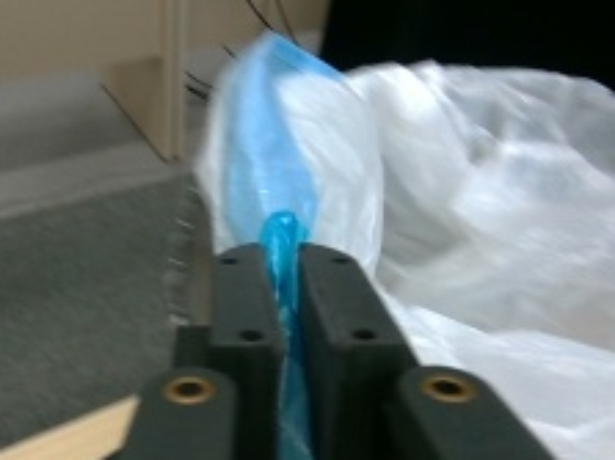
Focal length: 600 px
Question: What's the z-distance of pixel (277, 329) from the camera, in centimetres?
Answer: Maybe 8.2 cm.

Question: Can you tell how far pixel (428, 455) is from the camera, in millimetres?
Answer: The camera is 63 mm from pixel (428, 455).

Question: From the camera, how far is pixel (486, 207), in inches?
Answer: It's about 8.6 in away.

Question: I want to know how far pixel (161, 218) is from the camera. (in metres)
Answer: It's roughly 1.523 m from the lens.

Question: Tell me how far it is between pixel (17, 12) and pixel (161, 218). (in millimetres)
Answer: That's roughly 579 mm.

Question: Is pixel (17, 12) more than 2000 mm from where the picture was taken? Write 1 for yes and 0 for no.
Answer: 0

